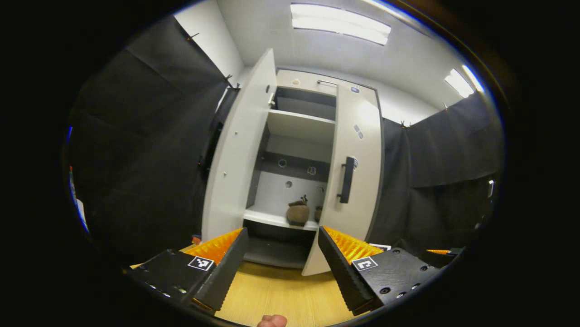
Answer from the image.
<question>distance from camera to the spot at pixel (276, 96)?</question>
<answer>66.7 centimetres</answer>
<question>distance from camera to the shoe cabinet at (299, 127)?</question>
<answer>65.4 centimetres</answer>
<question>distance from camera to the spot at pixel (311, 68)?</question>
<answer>186.8 centimetres</answer>
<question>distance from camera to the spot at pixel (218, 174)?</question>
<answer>25.5 centimetres</answer>
